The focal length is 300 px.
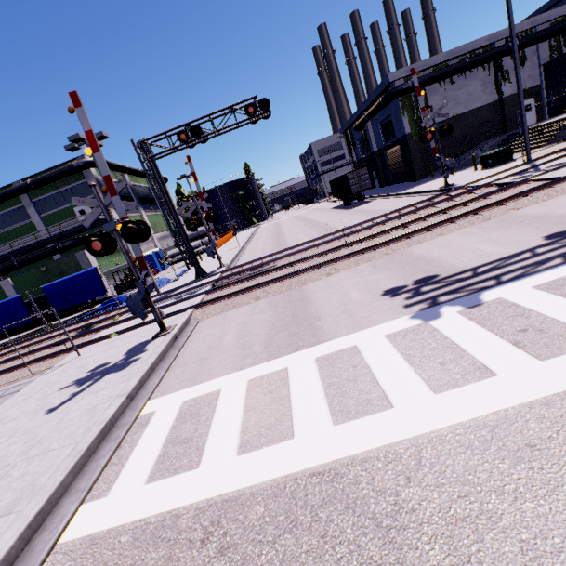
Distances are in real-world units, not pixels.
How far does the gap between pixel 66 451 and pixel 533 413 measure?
6976mm

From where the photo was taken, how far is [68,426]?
19.8 feet

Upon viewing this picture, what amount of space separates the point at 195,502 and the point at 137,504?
3.05 feet

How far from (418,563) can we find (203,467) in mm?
2802

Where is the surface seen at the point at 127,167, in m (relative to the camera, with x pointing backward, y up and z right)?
(-38.87, 15.13, -20.44)

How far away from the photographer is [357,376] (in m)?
4.83

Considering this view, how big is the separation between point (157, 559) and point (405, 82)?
3657 centimetres

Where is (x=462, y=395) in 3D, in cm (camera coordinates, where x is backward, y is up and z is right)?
(-378, -142, 226)

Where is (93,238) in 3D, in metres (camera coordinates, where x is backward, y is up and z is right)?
(-8.91, 1.34, -5.74)

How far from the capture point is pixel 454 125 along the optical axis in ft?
103

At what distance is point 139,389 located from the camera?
6.95m

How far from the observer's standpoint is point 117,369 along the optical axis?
829 centimetres

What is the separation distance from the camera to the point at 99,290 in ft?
65.3

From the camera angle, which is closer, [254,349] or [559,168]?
[254,349]

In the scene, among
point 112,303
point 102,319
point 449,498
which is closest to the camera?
point 449,498

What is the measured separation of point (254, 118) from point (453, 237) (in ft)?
45.8

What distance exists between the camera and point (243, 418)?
4796mm

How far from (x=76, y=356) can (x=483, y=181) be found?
71.5 ft

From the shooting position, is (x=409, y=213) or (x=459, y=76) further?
(x=459, y=76)

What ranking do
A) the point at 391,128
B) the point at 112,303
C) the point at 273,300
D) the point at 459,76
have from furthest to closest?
1. the point at 391,128
2. the point at 459,76
3. the point at 112,303
4. the point at 273,300

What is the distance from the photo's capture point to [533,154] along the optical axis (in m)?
21.6

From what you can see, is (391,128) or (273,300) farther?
(391,128)

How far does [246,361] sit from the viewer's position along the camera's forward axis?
21.8 feet
